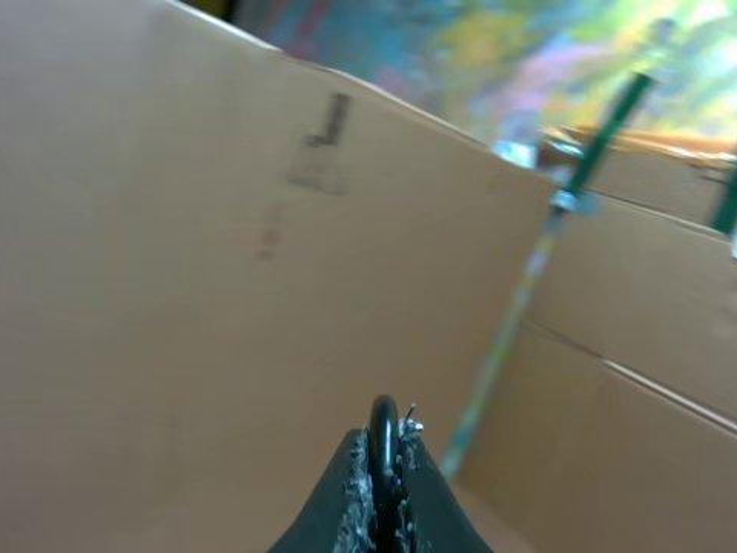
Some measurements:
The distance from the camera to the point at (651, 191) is 92.7 centimeters.
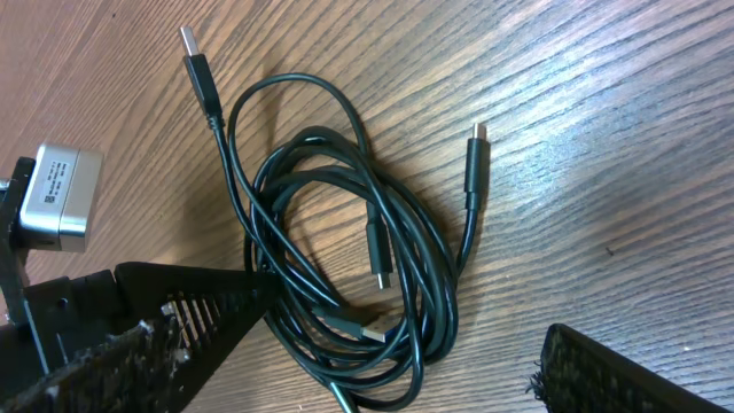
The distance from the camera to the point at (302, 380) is 22.5 centimeters.
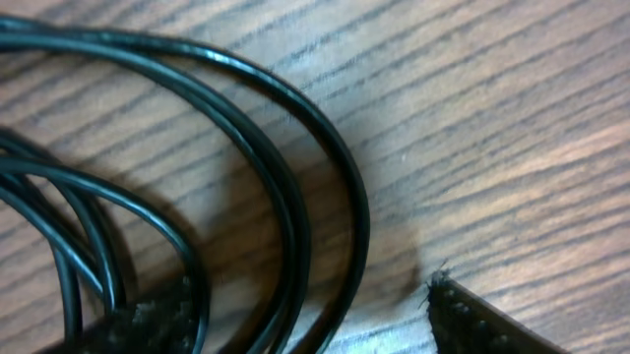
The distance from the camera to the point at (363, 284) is 10.2 centimeters.
